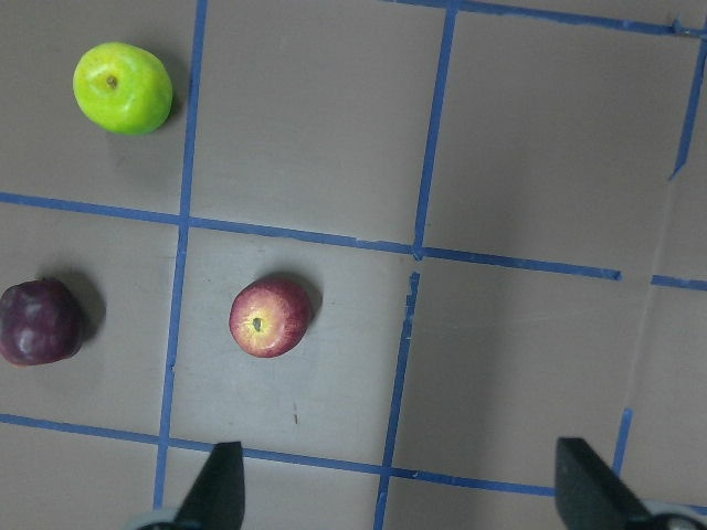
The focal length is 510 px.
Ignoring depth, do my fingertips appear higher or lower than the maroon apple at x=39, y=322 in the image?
The fingertips are lower in the image.
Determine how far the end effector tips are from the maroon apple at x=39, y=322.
The gap is 440 mm.
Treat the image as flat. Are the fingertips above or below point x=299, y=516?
The fingertips appear above point x=299, y=516 in the image.
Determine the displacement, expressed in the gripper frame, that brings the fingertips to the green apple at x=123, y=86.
Go 216 mm left, 180 mm up and 302 mm forward.
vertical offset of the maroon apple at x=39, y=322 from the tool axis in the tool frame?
It's 30 mm down.
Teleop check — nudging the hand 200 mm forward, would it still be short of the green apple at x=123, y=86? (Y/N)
Y
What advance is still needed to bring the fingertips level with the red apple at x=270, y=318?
Looks like 308 mm.
